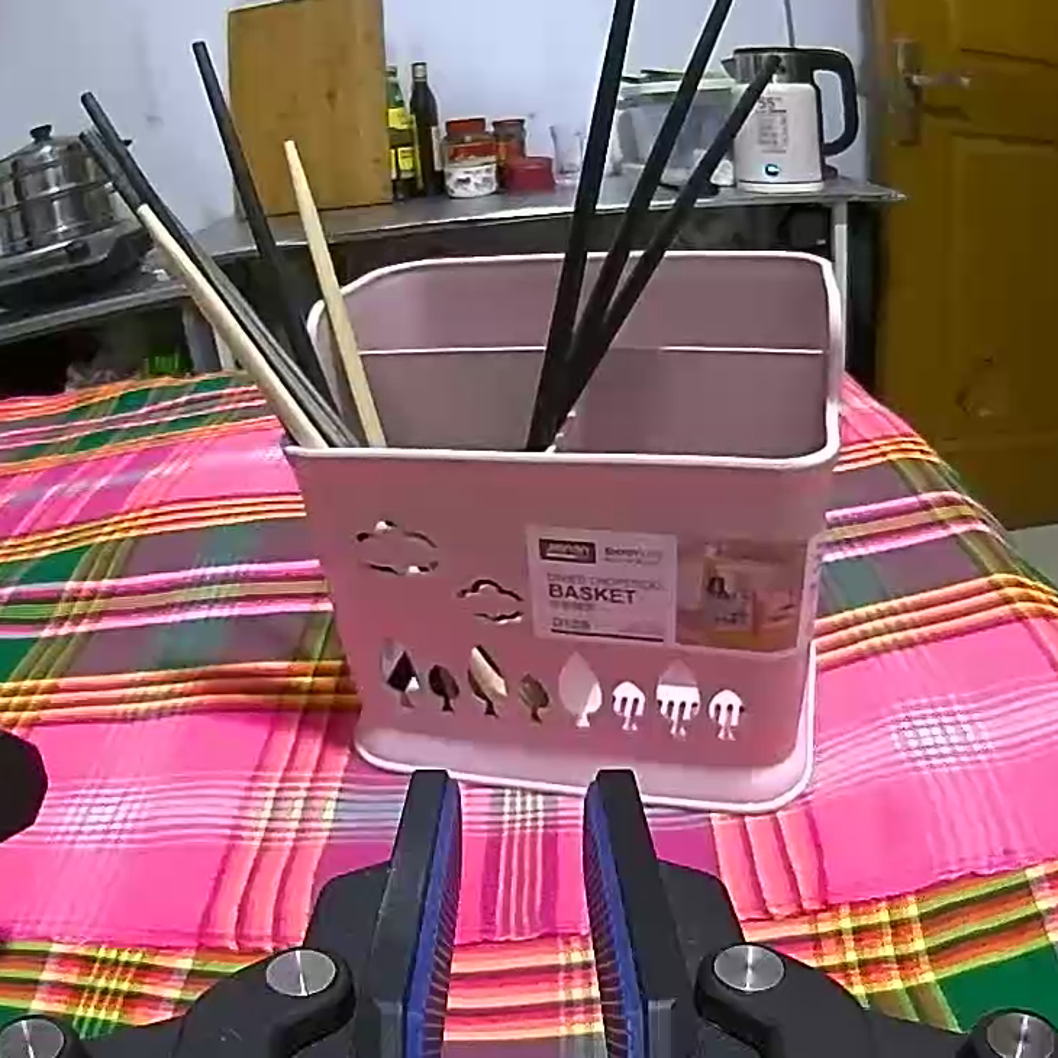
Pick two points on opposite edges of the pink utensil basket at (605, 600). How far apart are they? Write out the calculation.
Actual size ≈ 13.4 cm
Edge pixels: (301, 490), (821, 537)
Size in pixels = √((821 - 301)² + (537 - 490)²) = 522 px
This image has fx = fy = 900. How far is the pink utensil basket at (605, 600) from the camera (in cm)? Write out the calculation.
Depth = focal length × actual size / size in pixels = 900 × 13.4 / 522 = 23.1 cm
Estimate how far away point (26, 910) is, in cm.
23.0
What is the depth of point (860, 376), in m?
1.533
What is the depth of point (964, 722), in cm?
25.2
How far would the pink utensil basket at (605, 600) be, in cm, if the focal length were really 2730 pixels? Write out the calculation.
Depth = focal length × actual size / size in pixels = 2730 × 13.4 / 522 = 70.1 cm
